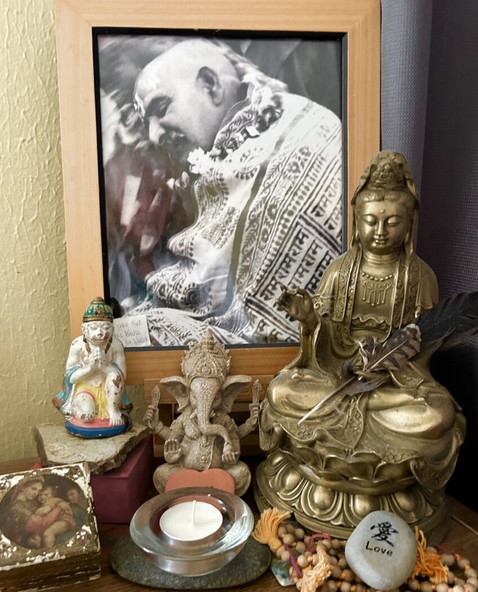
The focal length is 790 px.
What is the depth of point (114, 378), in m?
0.537
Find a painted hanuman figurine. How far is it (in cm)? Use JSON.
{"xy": [96, 379], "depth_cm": 54.1}
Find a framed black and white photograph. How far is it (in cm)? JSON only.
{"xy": [218, 178], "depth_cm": 58.1}
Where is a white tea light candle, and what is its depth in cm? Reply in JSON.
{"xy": [190, 520], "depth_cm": 46.0}
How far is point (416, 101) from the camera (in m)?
0.561
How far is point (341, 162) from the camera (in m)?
0.586
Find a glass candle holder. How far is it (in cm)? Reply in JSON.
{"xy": [185, 545], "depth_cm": 44.5}
